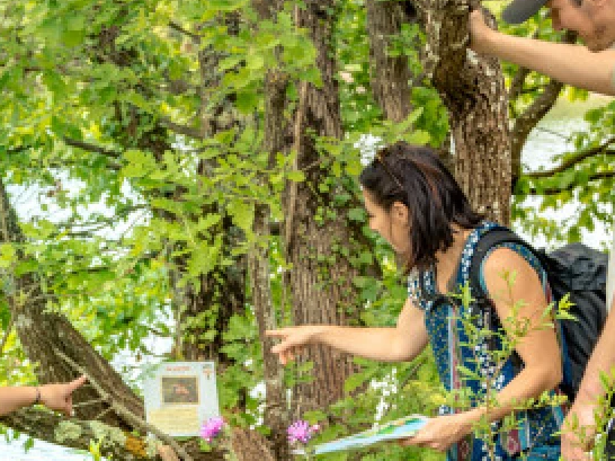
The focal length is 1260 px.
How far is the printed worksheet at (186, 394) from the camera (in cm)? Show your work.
Edges: (183, 361), (183, 438)
Actual span ≈ 21.5 cm
Span in pixels = 438 - 361 = 77 px
Depth = focal length × actual span / span in pixels = 1260 × 21.5 / 77 = 351.8 cm
